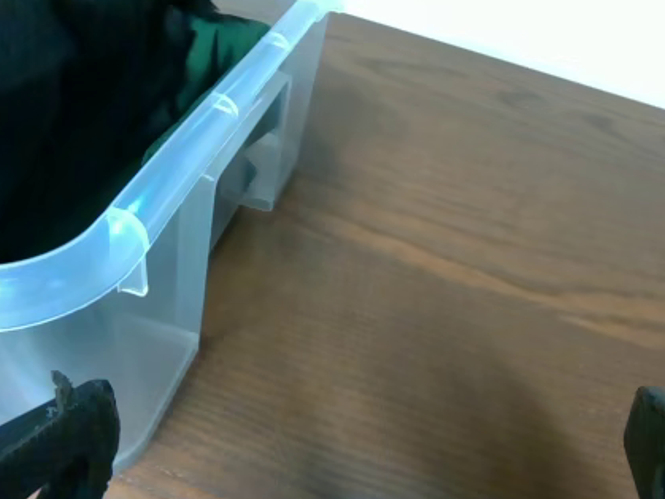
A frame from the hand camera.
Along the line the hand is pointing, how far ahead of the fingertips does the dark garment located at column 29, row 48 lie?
7.8 cm
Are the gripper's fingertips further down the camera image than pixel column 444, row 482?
no
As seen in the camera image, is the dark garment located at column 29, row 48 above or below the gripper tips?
above
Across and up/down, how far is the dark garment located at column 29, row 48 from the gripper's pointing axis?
9.6 cm to the left and 6.0 cm up
